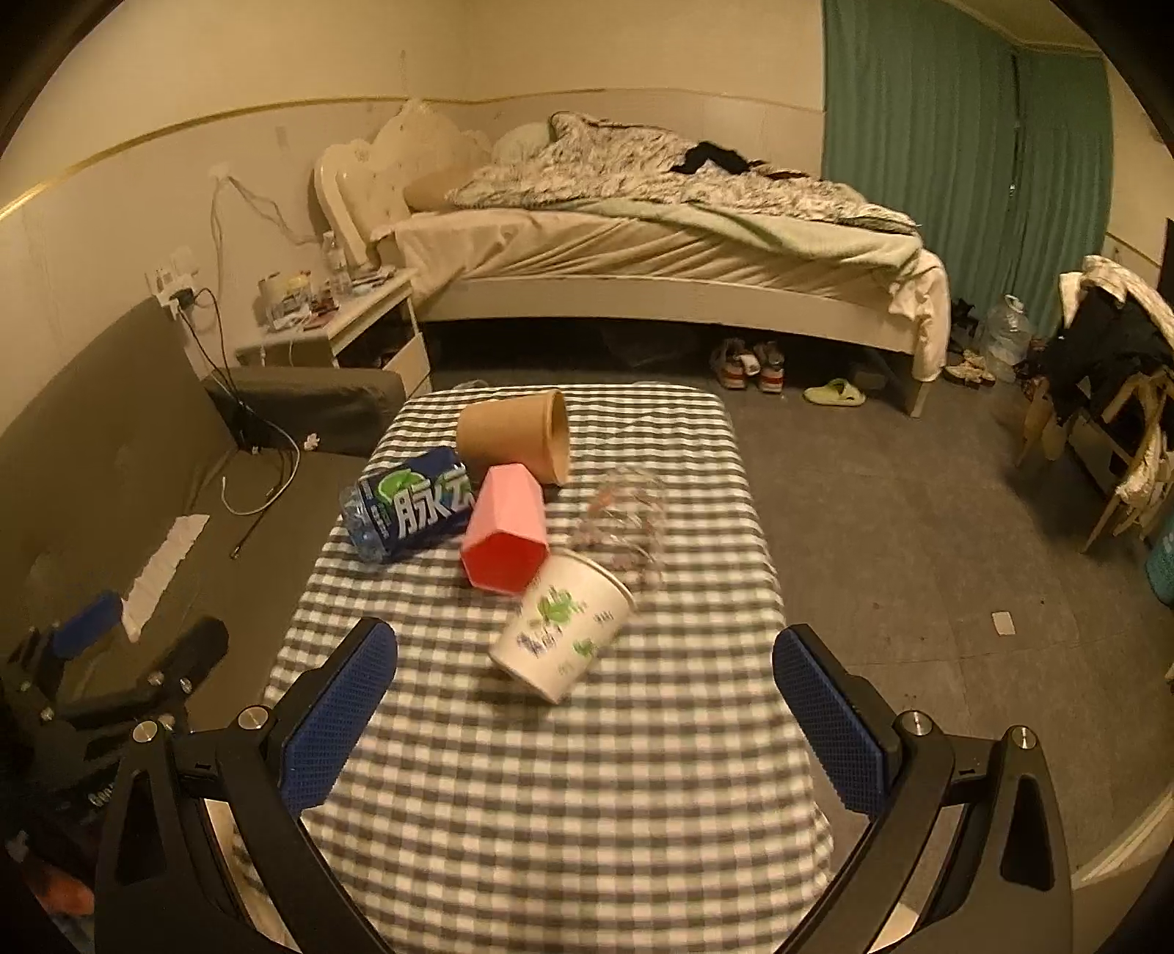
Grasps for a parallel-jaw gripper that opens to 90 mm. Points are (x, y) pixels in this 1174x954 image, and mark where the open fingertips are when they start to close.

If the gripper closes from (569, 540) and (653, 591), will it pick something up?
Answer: No

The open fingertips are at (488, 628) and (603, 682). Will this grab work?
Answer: Yes

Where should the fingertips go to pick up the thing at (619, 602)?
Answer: [[509, 606], [609, 661]]

